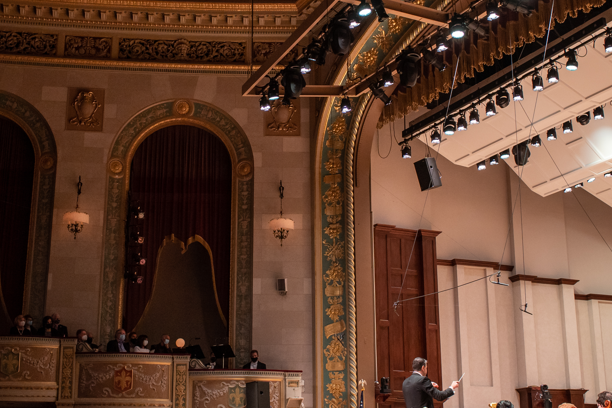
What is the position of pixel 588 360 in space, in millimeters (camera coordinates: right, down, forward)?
(6309, 3478, 21352)

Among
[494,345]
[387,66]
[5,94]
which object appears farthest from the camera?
[494,345]

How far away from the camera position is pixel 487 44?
14189mm

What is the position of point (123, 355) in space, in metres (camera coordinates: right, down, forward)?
(-2.90, 2.40, 15.01)

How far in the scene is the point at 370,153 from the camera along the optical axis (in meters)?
18.2

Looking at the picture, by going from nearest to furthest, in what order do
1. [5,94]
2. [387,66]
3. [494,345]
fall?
1. [387,66]
2. [5,94]
3. [494,345]

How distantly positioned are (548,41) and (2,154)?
965 centimetres

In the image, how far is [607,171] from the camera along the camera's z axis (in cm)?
1888

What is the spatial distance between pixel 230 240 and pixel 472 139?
16.7 ft

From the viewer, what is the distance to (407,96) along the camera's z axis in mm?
16184

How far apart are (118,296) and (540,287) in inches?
383

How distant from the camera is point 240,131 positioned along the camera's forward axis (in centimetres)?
1753

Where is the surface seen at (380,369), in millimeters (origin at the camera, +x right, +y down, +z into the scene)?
(1454, 3238, 18687)

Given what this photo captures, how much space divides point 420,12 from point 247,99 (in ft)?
18.9

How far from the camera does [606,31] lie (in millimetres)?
12966

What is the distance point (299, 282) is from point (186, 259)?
2205mm

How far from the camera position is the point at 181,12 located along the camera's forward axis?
17.5m

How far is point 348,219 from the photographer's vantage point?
56.3 ft

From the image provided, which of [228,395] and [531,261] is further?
[531,261]

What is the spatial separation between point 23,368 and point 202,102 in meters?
5.87

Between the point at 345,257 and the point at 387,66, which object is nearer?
the point at 387,66

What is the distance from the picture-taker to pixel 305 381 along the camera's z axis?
53.9 feet

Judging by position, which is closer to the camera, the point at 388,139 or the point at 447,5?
the point at 447,5
